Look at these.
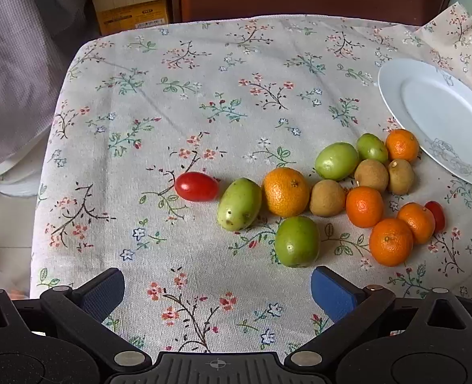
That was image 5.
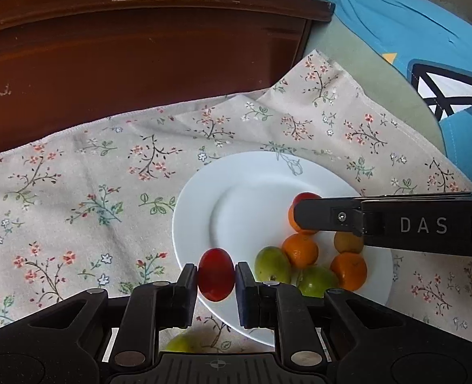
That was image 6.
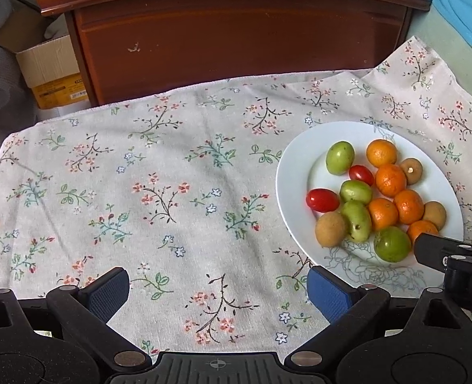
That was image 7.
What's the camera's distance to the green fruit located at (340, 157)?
27.3 cm
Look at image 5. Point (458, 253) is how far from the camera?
19.9 cm
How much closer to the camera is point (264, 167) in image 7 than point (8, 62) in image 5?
5.4 cm
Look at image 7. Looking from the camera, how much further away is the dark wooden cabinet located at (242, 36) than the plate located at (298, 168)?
4.5 cm
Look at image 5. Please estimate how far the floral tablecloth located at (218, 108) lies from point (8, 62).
38.4 cm
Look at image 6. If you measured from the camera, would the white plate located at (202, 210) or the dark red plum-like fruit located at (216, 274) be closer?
the dark red plum-like fruit
